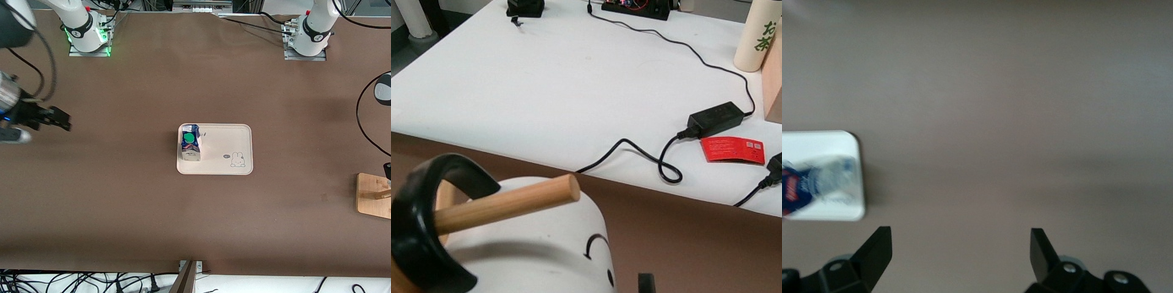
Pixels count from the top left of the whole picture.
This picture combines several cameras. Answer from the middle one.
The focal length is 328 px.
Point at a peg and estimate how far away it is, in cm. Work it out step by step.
Position in the image: (506, 206)
Edges: (435, 224), (579, 185)
Span in the image = sqrt((579 - 435)**2 + (224 - 185)**2) = 149 px
Physical span ~ 5.4 cm
Distance = focal length * physical span / span in the image = 328 * 5.4 / 149 = 11.9 cm
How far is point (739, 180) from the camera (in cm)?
56.1
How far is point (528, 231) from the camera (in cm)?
13.9
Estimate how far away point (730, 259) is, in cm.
45.9
